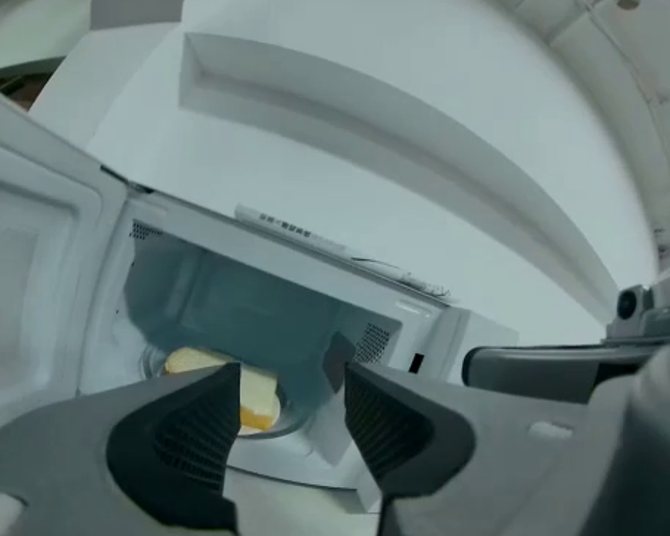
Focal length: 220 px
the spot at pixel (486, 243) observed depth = 0.68 metres
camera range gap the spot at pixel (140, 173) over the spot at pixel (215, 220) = 0.25 metres
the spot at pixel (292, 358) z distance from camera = 0.43 metres
